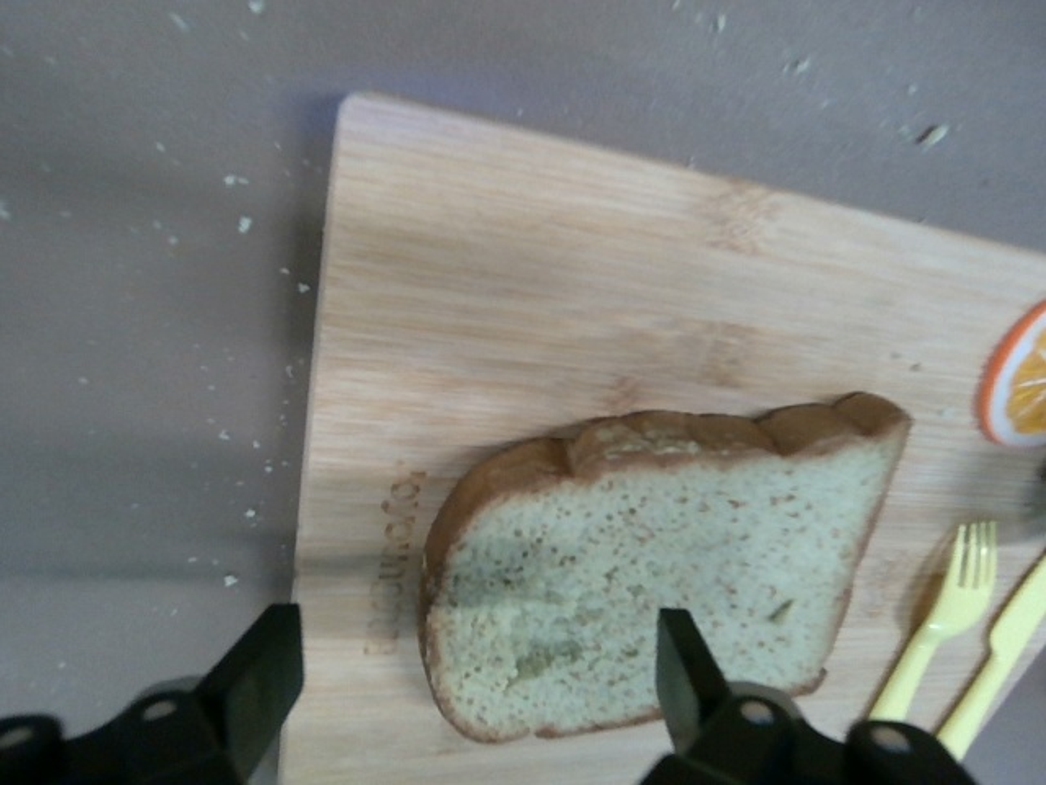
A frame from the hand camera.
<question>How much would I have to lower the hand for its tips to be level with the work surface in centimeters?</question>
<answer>3.9</answer>
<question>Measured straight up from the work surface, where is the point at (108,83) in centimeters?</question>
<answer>0.0</answer>
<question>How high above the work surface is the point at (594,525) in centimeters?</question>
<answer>3.0</answer>
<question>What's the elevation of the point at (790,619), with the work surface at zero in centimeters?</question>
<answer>3.1</answer>
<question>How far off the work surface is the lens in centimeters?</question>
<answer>15.9</answer>
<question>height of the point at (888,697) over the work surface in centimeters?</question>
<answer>1.8</answer>
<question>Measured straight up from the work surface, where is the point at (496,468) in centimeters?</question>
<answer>2.1</answer>
